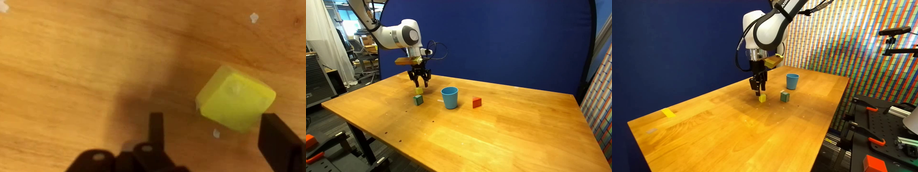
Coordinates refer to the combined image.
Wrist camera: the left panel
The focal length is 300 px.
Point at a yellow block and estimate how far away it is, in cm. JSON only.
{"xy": [237, 101], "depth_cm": 17.5}
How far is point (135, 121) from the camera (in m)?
0.205
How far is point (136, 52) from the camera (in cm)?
19.2
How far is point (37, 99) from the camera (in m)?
0.204
